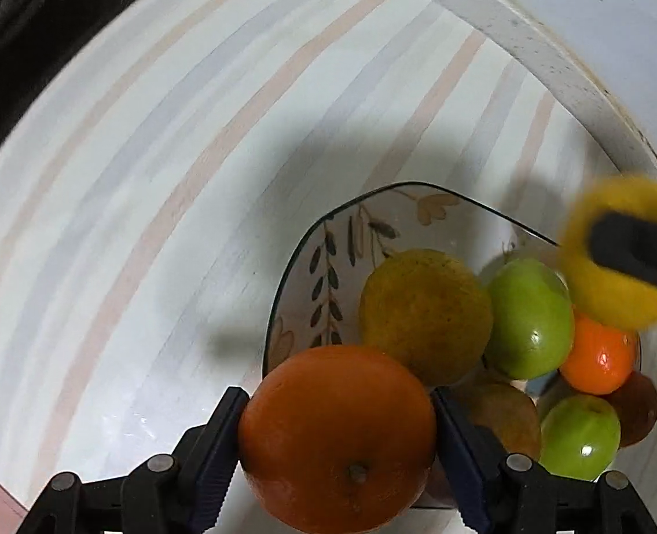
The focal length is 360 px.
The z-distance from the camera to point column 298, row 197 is 18.3 centimeters.
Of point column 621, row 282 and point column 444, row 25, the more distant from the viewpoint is point column 444, row 25.
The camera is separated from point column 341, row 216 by 15.7 centimeters.
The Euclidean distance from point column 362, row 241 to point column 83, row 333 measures 15.1 centimeters.
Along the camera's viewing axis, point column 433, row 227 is 17.8 centimeters out.
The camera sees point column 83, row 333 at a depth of 15.0 centimeters.
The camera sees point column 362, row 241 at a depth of 16.9 centimeters.
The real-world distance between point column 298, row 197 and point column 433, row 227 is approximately 7.2 centimeters.
